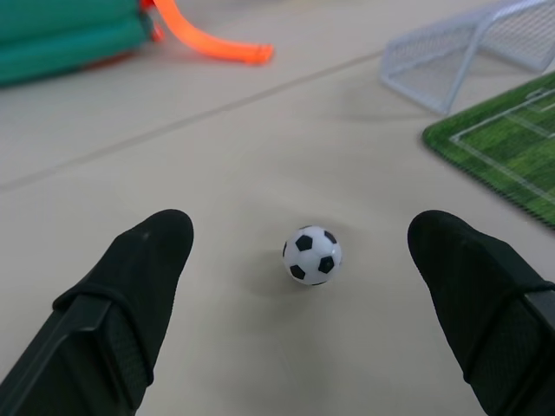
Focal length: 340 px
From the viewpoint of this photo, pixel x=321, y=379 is 0.11 m away.
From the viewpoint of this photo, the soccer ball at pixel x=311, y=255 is 0.13 m away.
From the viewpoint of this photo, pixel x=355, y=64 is 0.28 m away.
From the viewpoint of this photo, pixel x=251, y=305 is 0.13 m away.
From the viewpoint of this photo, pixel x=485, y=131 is 0.20 m away.
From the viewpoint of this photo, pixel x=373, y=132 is 0.21 m away.
